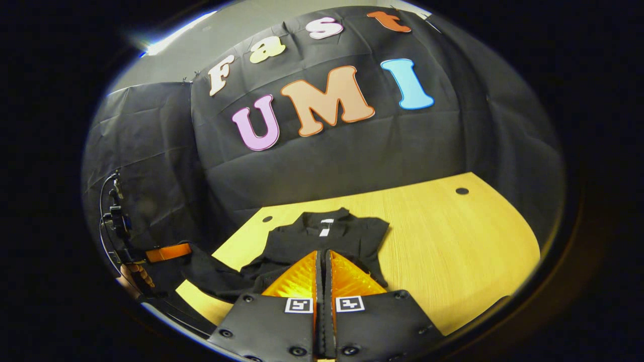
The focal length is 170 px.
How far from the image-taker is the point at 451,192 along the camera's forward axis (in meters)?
0.492

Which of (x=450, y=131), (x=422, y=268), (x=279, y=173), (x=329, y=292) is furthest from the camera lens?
(x=279, y=173)

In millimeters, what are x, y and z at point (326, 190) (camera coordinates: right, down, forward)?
(41, -32, 816)

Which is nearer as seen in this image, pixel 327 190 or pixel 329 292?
pixel 329 292

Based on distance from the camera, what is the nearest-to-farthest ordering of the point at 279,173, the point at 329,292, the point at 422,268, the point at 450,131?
the point at 329,292 → the point at 422,268 → the point at 450,131 → the point at 279,173

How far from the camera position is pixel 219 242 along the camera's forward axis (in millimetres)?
1057

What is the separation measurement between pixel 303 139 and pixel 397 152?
428 millimetres

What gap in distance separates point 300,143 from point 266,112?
0.258 meters

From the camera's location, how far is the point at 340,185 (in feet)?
2.559

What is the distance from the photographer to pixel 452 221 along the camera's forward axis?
35.3 centimetres

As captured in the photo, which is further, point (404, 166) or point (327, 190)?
point (327, 190)

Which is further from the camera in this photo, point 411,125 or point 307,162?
point 307,162

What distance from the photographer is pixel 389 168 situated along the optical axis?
2.217 feet

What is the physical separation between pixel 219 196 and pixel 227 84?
34.80 inches

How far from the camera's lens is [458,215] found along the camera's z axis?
36.0 centimetres

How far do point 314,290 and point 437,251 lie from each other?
1.177ft

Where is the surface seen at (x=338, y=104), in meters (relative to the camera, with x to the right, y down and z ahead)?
(0.088, -0.439, 0.603)

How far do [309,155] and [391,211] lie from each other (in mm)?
459

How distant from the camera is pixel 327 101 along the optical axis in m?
0.607

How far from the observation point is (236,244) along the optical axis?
58.4 centimetres

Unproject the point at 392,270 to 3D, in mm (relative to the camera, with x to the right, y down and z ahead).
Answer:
(160, 183, 300)

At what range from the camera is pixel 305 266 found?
114 millimetres

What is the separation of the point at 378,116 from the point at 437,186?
16.26 inches
